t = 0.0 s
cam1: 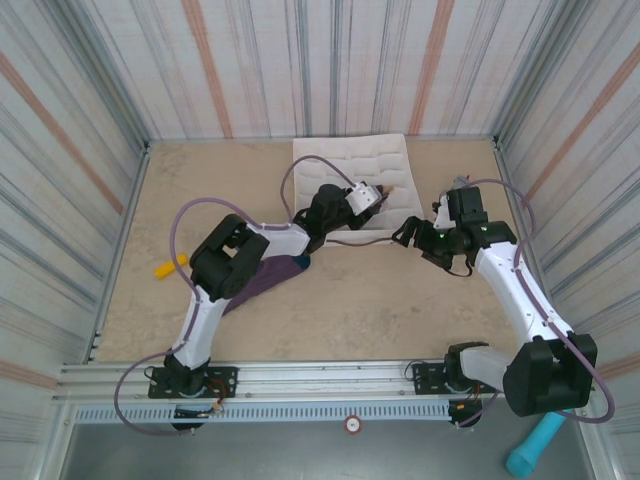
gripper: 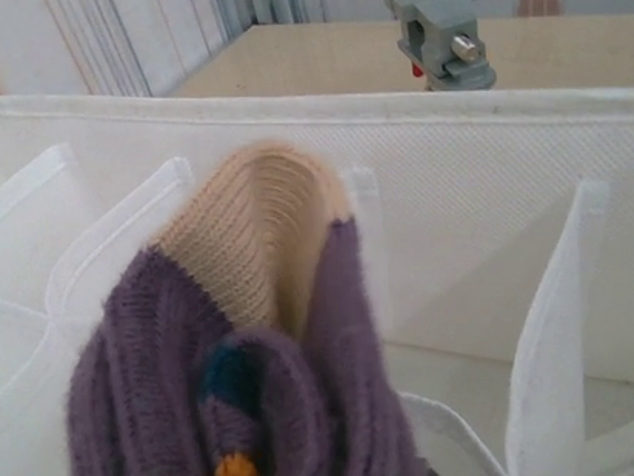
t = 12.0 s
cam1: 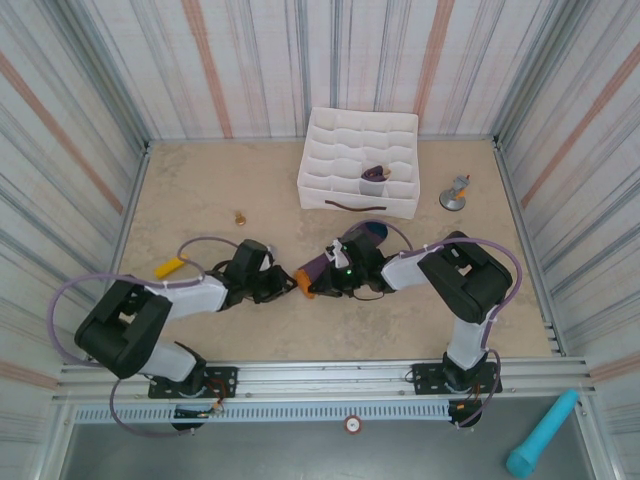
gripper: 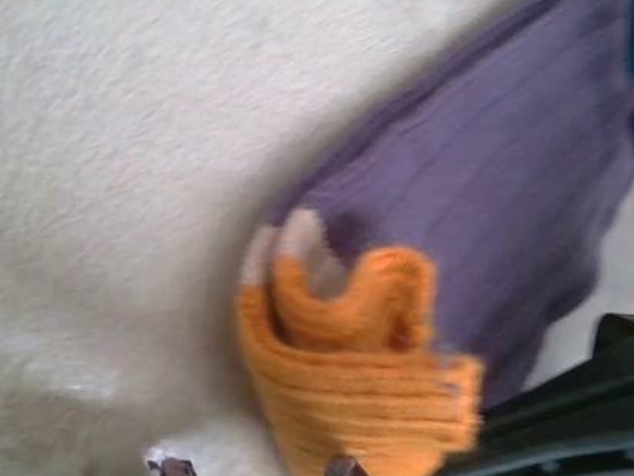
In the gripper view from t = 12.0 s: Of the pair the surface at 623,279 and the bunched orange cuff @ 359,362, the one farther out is the surface at 623,279.
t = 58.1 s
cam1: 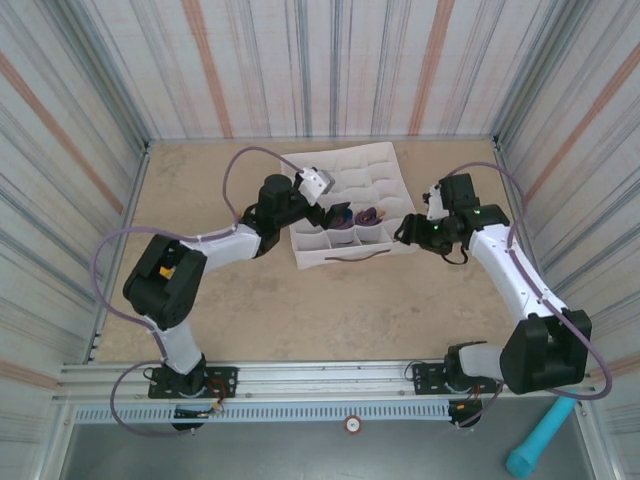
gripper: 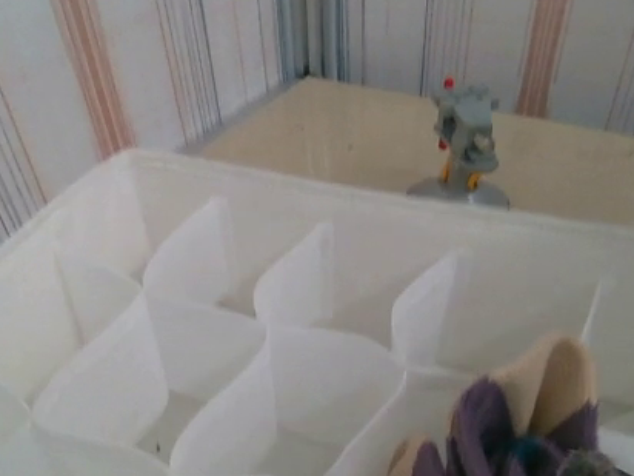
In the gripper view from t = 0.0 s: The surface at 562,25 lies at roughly 42.2 cm from the camera.
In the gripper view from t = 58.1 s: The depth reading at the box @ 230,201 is 32.8 cm.
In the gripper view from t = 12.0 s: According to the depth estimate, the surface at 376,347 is 10.1 cm from the camera.
